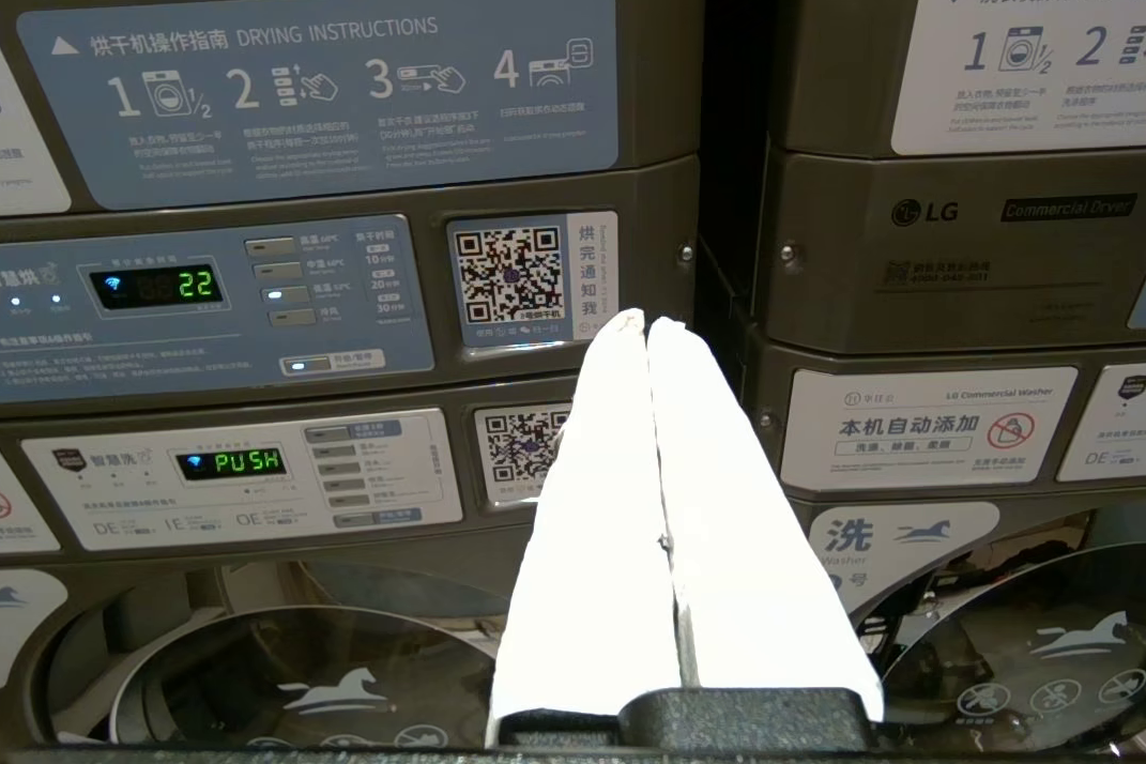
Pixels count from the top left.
The estimated width of the QR code sticker at (512,280) is 6.1 centimetres.
The distance from the camera to the display at (132,289) comes out to 41.1 centimetres.
The QR code sticker at (512,280) has a depth from the camera of 43.1 centimetres.
